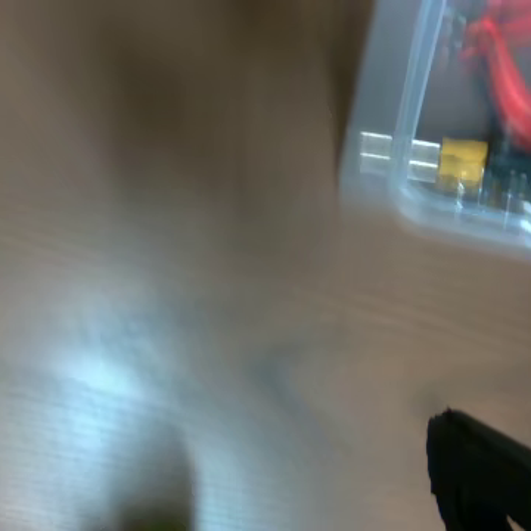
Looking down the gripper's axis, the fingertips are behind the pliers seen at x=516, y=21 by 24.8cm.
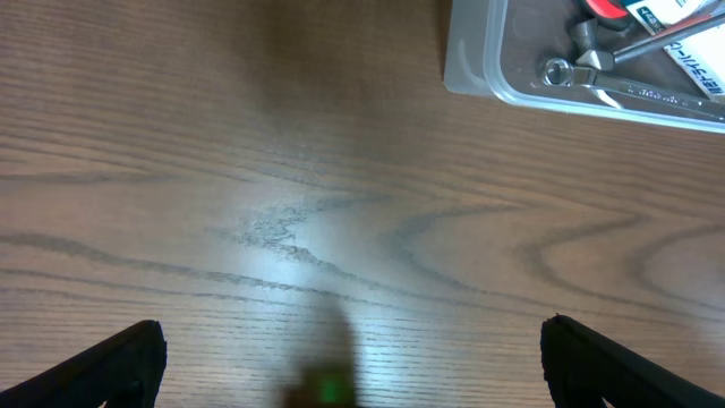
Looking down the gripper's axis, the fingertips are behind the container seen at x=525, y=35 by 20.9cm.
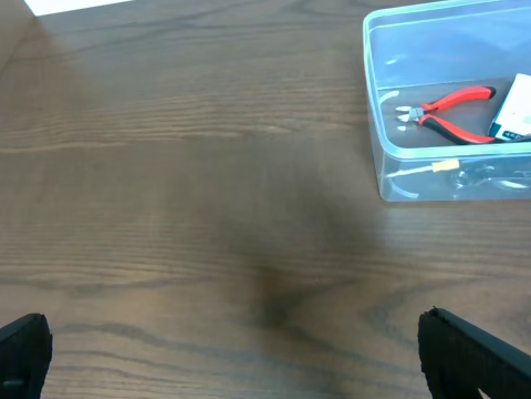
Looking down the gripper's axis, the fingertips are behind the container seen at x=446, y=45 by 35.4cm.
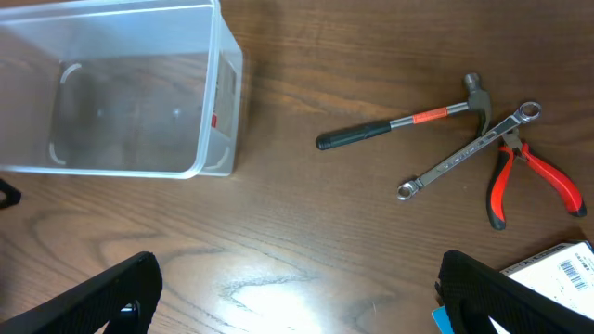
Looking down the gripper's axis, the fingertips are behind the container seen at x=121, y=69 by 36.2cm.
